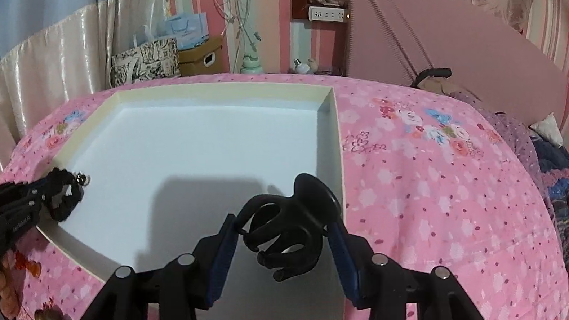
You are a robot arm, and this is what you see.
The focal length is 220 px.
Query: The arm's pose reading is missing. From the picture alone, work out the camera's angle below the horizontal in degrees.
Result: 45
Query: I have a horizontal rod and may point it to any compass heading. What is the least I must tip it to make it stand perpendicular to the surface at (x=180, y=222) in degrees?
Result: 87
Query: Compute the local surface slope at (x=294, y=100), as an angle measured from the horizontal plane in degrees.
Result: 82
